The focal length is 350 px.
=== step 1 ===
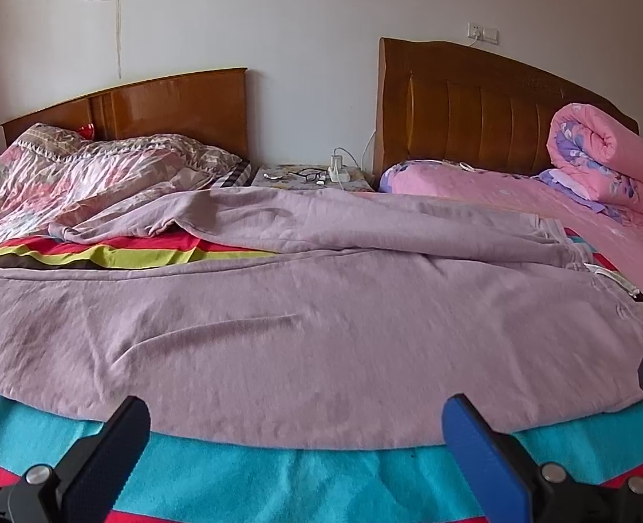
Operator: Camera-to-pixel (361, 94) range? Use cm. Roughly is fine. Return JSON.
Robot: {"answer_cm": 158}
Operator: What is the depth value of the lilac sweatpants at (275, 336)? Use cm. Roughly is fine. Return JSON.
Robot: {"answer_cm": 29}
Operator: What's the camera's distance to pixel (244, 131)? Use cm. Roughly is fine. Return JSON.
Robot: {"answer_cm": 161}
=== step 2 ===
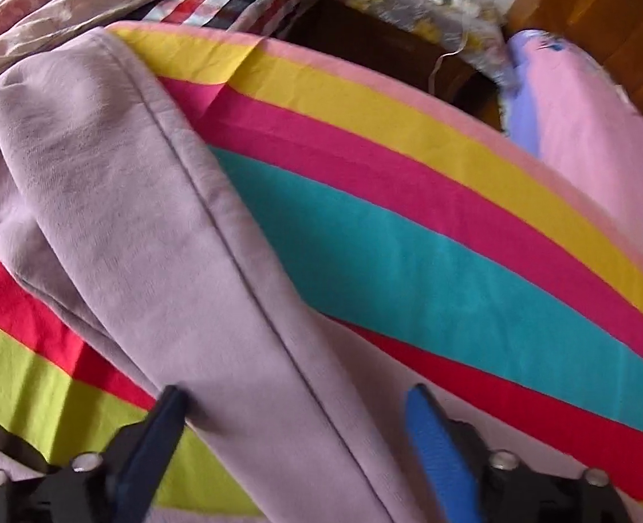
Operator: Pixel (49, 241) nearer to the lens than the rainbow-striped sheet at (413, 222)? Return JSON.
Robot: {"answer": true}
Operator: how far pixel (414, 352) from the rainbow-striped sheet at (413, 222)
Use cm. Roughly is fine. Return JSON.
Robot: {"answer_cm": 7}
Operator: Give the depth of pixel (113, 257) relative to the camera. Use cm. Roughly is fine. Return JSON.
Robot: {"answer_cm": 12}
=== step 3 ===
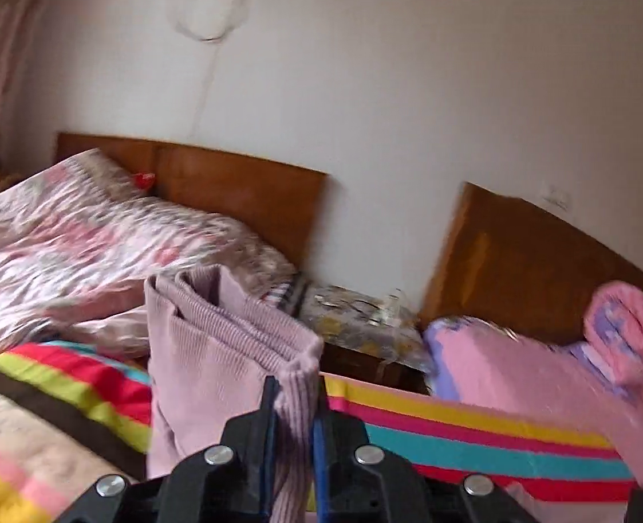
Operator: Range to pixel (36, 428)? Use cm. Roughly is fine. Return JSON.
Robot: {"answer_cm": 24}
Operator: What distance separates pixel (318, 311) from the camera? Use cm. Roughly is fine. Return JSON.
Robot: {"answer_cm": 134}
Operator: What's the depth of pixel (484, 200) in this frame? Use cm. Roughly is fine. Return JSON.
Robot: {"answer_cm": 149}
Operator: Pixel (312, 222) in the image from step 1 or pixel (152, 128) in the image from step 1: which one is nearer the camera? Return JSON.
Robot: {"answer": "pixel (312, 222) in the image from step 1"}
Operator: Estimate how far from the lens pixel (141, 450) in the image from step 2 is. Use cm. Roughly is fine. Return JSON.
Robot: {"answer_cm": 7}
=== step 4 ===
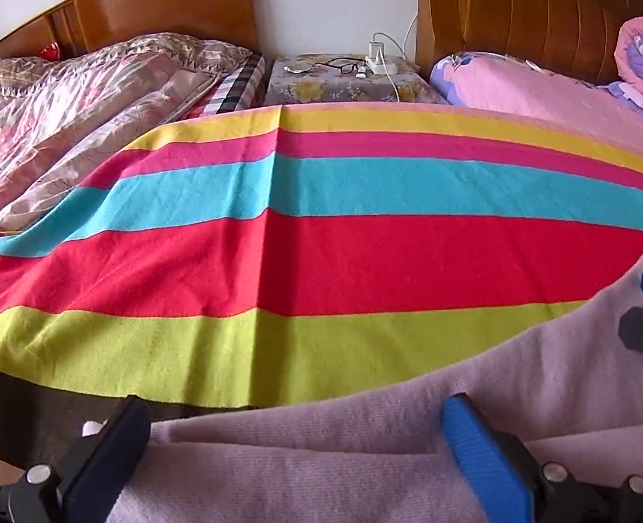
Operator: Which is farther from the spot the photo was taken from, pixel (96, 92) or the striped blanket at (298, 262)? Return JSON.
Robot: {"answer": "pixel (96, 92)"}
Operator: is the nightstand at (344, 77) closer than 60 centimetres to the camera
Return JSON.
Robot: {"answer": false}
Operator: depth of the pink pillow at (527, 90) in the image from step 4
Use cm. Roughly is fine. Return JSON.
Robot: {"answer_cm": 75}
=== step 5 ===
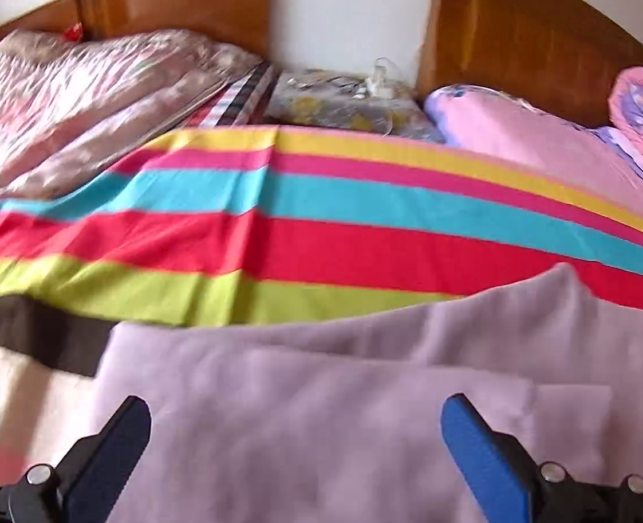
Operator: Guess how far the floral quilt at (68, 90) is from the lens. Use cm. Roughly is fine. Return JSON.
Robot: {"answer_cm": 86}
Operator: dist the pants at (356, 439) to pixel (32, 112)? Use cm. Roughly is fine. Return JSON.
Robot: {"answer_cm": 136}
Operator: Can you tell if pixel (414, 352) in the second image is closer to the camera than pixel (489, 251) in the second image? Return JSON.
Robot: {"answer": true}
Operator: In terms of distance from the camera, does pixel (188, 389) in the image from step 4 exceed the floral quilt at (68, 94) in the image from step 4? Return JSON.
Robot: {"answer": false}
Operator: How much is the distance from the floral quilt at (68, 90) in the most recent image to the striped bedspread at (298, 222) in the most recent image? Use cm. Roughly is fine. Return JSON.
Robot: {"answer_cm": 115}
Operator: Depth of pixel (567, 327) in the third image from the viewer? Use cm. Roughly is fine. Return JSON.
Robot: {"answer_cm": 151}
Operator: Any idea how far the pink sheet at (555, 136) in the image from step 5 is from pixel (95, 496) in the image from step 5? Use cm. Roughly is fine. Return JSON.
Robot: {"answer_cm": 130}
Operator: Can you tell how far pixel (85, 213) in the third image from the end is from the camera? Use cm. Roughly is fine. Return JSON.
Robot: {"answer_cm": 120}
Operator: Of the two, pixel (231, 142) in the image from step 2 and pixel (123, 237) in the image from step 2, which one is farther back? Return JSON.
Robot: {"answer": "pixel (231, 142) in the image from step 2"}
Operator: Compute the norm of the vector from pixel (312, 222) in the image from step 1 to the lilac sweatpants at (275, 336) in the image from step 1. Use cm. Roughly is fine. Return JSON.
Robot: {"answer_cm": 23}
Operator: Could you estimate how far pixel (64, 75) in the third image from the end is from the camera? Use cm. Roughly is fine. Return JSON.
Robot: {"answer_cm": 141}
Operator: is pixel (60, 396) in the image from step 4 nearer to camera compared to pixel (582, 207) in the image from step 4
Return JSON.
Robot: {"answer": true}
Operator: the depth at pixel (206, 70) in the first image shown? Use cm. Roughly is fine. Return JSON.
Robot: {"answer_cm": 147}
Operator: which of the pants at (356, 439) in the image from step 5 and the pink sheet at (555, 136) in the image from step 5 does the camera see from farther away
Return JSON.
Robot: {"answer": "pink sheet"}
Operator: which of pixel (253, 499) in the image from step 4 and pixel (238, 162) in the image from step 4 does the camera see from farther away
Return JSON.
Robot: {"answer": "pixel (238, 162) in the image from step 4"}
